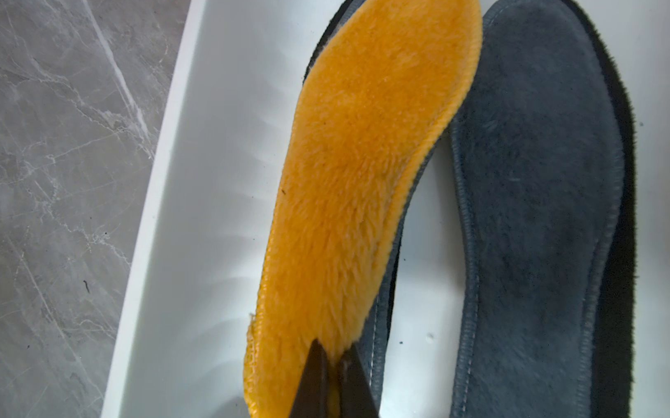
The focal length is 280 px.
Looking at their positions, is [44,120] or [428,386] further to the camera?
[44,120]

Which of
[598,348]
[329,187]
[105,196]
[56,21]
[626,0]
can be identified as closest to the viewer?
[329,187]

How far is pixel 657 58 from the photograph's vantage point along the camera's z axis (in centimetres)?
14.5

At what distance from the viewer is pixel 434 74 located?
11.1cm

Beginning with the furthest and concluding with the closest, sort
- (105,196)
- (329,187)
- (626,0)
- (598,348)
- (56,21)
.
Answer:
(56,21)
(105,196)
(626,0)
(598,348)
(329,187)

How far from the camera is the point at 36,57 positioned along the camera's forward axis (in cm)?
22.0

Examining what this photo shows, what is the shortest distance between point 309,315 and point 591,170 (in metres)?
0.148

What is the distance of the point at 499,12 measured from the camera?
5.69 inches

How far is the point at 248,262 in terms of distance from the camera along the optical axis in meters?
0.165

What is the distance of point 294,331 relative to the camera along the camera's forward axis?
0.093m

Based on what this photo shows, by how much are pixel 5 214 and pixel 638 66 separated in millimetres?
425

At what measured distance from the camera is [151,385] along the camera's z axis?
114 millimetres

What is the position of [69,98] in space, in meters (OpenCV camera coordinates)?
(-0.206, -0.080, 0.211)

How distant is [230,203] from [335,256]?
0.079 meters

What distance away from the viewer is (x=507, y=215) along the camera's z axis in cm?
13.3

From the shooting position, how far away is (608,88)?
140 mm

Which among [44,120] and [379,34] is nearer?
[379,34]

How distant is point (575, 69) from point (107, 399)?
0.250 meters

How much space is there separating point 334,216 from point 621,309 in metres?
0.143

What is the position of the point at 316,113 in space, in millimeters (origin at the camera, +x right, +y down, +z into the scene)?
(-8, -39, 118)

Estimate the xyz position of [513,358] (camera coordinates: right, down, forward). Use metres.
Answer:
(0.081, 0.063, 0.128)

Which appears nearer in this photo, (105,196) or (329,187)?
(329,187)

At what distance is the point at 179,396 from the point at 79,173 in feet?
0.571
